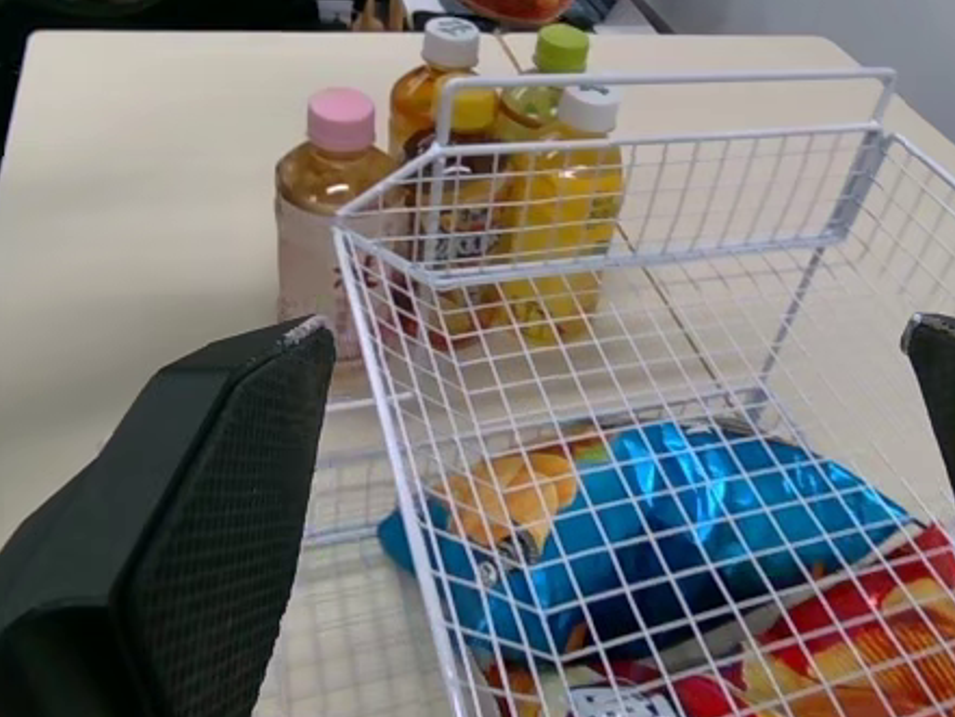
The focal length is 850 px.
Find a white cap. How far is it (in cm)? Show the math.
Pixel: (451, 37)
Edge pixels: (423, 43), (477, 43)
Size in pixels = 477 - 423 = 54 px
Actual size ≈ 3.0 cm
Distance from the camera = focal length · actual size / size in pixels = 850 · 3.0 / 54 = 47.2 cm
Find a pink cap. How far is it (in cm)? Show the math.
Pixel: (338, 113)
Edge pixels: (308, 120), (373, 120)
Size in pixels = 373 - 308 = 65 px
Actual size ≈ 3.0 cm
Distance from the camera = focal length · actual size / size in pixels = 850 · 3.0 / 65 = 39.2 cm
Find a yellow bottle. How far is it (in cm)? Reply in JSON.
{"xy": [566, 189], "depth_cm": 42.7}
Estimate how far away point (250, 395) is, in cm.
7.4
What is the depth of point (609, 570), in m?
0.30
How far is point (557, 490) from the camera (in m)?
0.31
